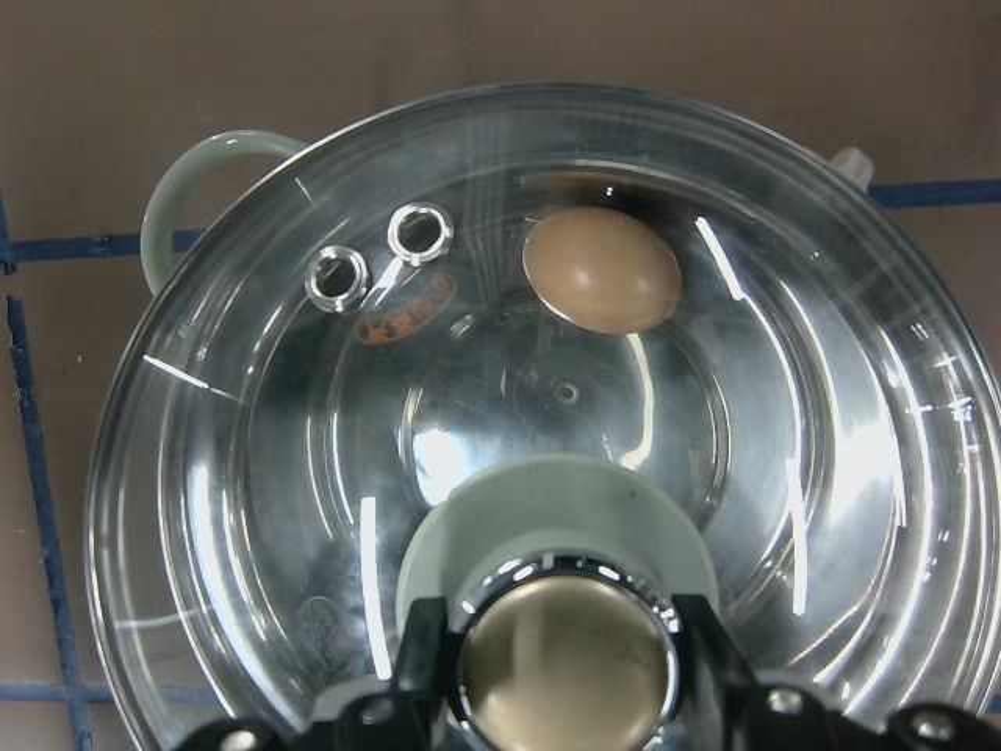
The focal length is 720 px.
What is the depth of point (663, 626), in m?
0.14
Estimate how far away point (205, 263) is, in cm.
19.5
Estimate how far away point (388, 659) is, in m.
0.25
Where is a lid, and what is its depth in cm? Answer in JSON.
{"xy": [272, 437], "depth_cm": 23.3}
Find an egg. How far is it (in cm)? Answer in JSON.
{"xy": [599, 266], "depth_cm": 24.6}
